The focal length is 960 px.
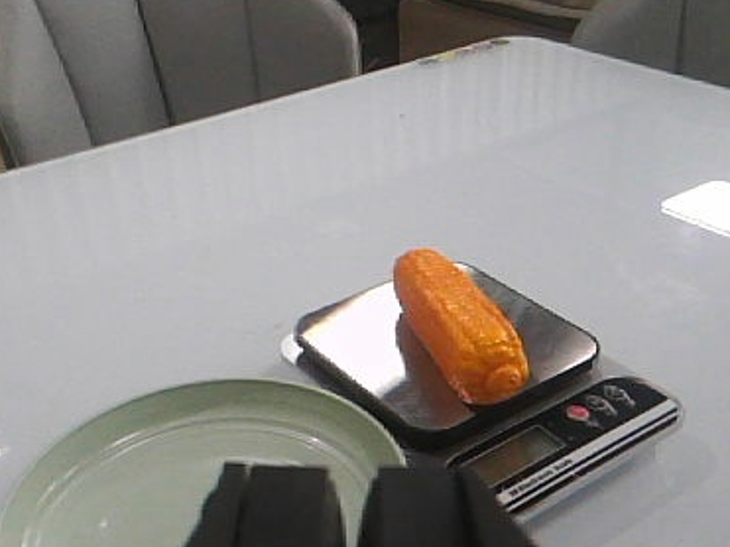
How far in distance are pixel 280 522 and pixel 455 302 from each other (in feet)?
1.40

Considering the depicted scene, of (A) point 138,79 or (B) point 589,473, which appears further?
(A) point 138,79

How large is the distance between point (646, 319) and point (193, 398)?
0.30 meters

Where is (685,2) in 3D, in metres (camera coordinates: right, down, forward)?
(0.384, -0.323, 1.180)

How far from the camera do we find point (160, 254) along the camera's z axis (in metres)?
0.75

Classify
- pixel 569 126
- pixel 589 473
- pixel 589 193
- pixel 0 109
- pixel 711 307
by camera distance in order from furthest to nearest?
pixel 0 109 > pixel 569 126 > pixel 589 193 > pixel 711 307 > pixel 589 473

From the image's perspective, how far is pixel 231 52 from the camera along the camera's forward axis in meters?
1.29

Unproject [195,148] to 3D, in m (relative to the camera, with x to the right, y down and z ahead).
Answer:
(-0.163, -0.120, 0.933)

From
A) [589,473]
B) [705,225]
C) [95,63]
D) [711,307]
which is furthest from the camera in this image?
[95,63]

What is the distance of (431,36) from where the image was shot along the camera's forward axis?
2.00 meters

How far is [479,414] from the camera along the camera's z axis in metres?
0.50

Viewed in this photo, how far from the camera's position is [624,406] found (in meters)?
0.52

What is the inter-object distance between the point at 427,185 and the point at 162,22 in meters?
0.59

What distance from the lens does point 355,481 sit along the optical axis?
0.50 m

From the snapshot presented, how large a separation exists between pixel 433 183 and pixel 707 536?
436 millimetres

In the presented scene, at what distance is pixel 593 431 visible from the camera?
0.50 m

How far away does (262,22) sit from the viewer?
1280mm

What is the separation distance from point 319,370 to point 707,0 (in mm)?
841

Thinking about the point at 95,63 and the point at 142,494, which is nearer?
the point at 142,494

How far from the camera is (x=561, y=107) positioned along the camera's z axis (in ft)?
3.25

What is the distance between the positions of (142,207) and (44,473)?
14.70 inches

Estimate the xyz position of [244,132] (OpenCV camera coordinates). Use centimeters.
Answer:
(-11.9, -14.0, 96.4)

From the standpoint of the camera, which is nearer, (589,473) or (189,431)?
(589,473)
